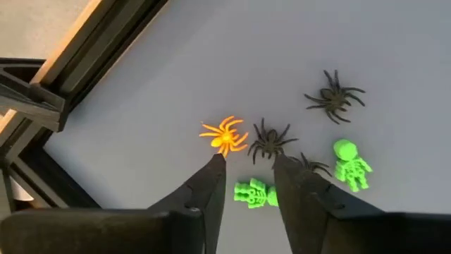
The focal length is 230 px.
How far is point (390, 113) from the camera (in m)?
0.138
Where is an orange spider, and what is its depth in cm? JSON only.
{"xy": [224, 140], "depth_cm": 15.6}
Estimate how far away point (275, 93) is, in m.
0.146
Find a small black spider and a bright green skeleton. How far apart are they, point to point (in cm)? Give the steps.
Small black spider: at (270, 142), depth ~ 15.2 cm
Bright green skeleton: at (353, 166), depth ~ 14.3 cm
Gap across the image ~ 5.3 cm
Depth gap = 15.2 - 14.3 = 0.9 cm
Distance = sqrt(gap across the image**2 + depth gap**2) = sqrt(5.3**2 + 0.9**2) = 5.4 cm
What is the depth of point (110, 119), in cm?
16.6
